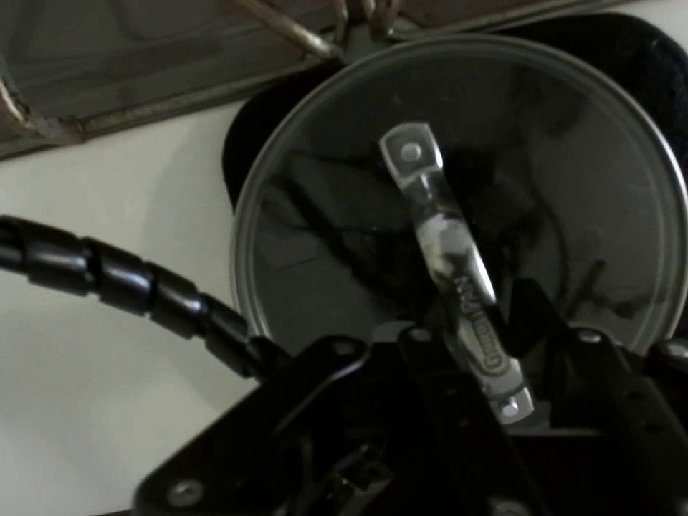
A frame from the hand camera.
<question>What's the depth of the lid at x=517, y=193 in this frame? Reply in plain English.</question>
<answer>It's roughly 18.8 centimeters from the lens.</answer>
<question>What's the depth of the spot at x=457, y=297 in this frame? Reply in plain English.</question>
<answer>It's roughly 16.8 centimeters from the lens.</answer>
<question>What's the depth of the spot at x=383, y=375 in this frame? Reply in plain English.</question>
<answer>It's roughly 12.0 centimeters from the lens.</answer>
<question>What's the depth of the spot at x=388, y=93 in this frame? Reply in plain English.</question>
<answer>It's roughly 18.6 centimeters from the lens.</answer>
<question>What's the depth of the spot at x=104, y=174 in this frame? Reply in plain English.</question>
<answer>It's roughly 22.1 centimeters from the lens.</answer>
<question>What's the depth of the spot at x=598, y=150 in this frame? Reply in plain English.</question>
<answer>It's roughly 18.1 centimeters from the lens.</answer>
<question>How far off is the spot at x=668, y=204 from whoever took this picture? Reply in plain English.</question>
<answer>Estimated at 18.4 centimeters.</answer>
